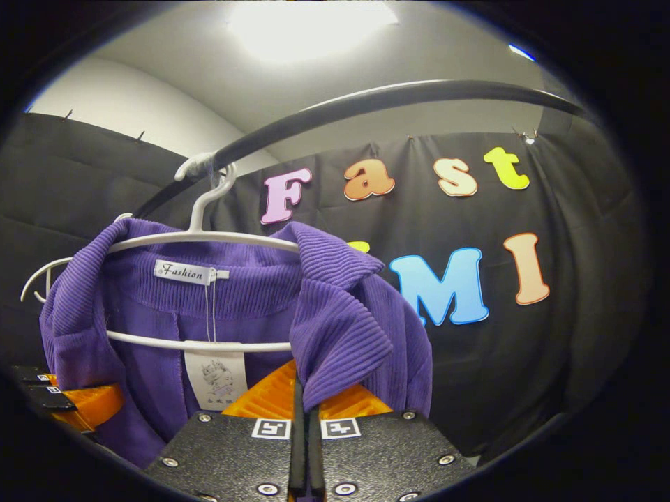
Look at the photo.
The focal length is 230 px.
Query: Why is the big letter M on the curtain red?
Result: The letter M is not red; it is light blue.
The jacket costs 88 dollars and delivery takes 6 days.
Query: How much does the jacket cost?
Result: The jacket costs 88 dollars.
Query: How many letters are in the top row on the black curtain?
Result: There are four letters in the top row.
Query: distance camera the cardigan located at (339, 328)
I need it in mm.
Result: 111mm
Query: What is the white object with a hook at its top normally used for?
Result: Hanging up clothes
